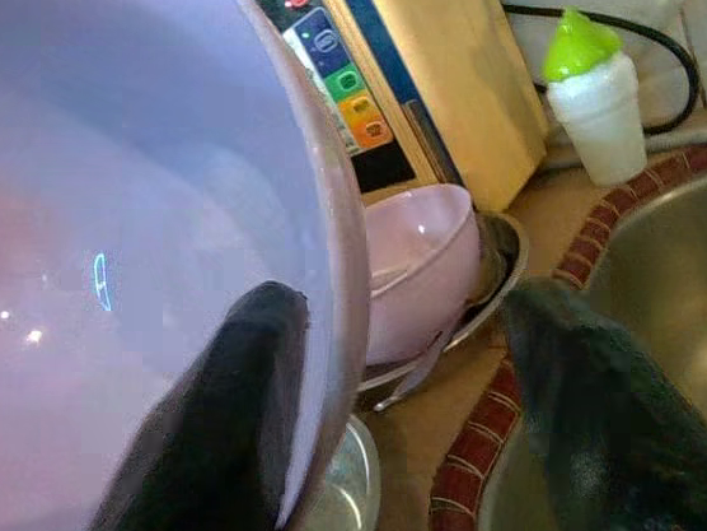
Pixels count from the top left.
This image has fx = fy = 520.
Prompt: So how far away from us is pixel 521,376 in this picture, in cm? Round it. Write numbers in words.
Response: nine centimetres

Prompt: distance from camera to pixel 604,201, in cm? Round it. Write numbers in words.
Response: thirty-four centimetres

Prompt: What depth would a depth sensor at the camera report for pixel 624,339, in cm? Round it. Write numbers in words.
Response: seven centimetres

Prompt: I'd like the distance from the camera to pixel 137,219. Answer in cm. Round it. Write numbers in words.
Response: fifteen centimetres

